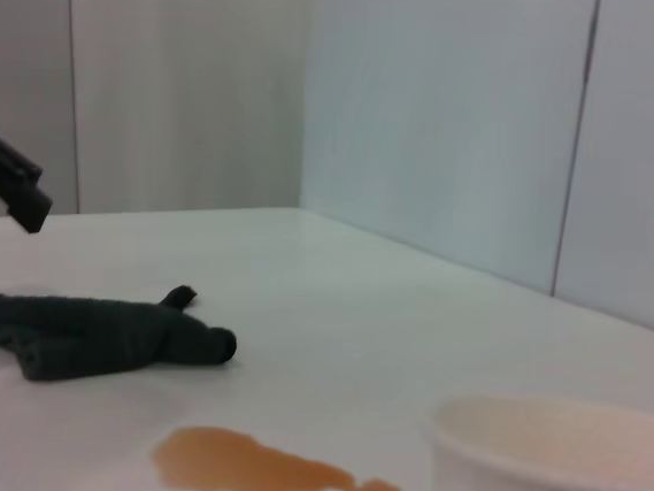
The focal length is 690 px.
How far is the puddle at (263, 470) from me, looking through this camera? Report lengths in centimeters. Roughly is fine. Approximately 30 centimeters
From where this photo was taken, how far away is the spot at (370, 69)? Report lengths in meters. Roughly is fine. Approximately 0.77 meters
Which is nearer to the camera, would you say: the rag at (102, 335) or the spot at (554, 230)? The rag at (102, 335)
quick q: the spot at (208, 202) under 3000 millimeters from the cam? Yep
